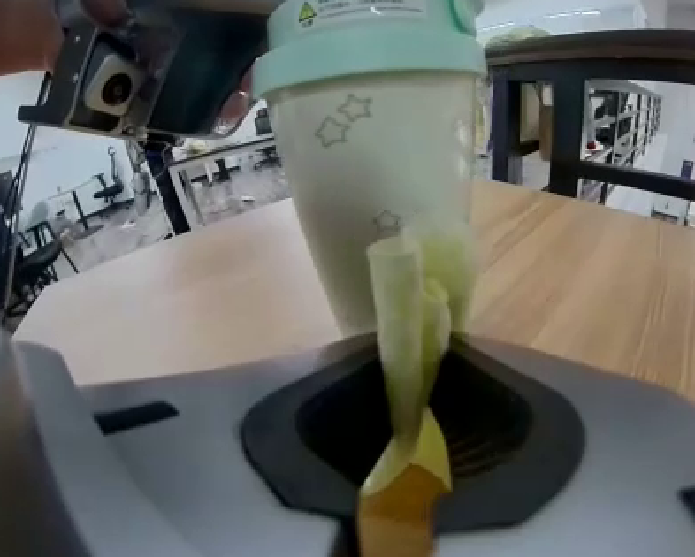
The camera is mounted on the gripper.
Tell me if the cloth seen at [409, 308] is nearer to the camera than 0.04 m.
No.
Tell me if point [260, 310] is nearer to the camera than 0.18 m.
No.
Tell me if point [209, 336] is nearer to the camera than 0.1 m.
No.
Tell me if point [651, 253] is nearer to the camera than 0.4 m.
Yes.
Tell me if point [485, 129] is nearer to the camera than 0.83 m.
Yes.
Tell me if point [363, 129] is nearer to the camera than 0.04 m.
No.
